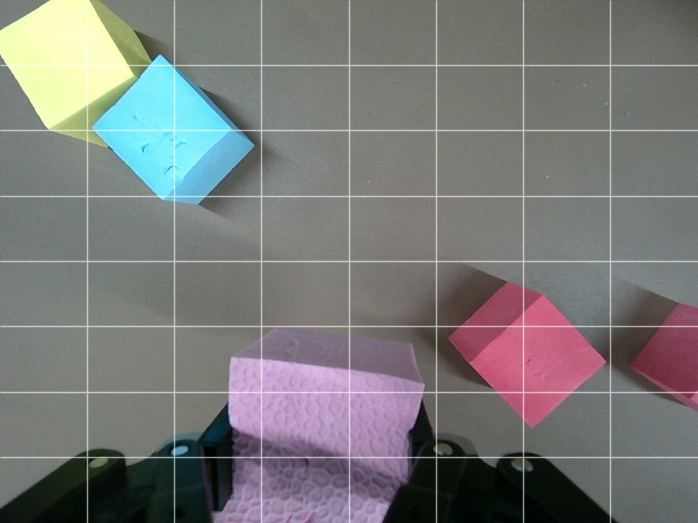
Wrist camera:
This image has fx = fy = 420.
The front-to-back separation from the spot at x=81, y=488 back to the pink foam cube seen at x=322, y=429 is 3.5 centimeters.
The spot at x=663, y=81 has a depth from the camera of 29.6 centimeters.
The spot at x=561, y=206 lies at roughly 30.7 centimeters from the camera.
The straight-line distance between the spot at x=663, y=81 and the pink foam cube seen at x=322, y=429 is 33.9 centimeters.
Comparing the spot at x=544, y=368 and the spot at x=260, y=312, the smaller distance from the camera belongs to the spot at x=544, y=368.
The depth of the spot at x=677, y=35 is 29.3 centimeters.
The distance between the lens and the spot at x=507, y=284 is 31.0 centimeters.
